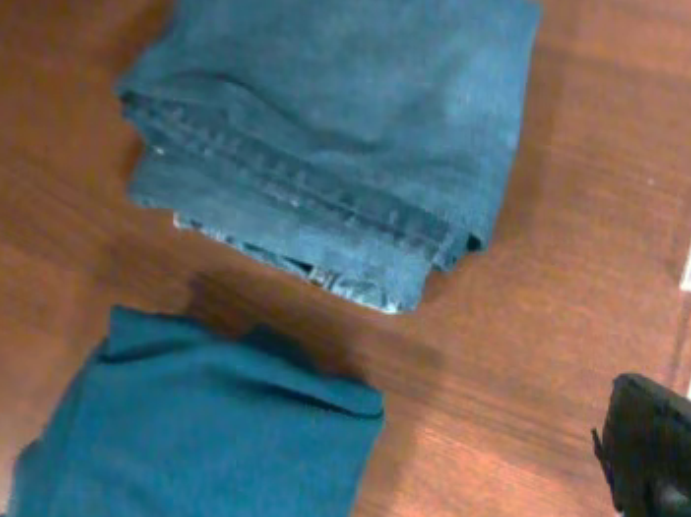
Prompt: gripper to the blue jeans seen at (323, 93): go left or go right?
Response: Right.

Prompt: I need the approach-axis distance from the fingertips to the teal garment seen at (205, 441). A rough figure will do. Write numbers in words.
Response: One hundred ninety-six millimetres.

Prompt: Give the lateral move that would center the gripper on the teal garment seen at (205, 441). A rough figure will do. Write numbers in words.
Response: Left by fifty-five millimetres.

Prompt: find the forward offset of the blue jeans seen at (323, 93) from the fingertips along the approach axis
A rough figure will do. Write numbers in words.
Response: Three hundred thirty-five millimetres.

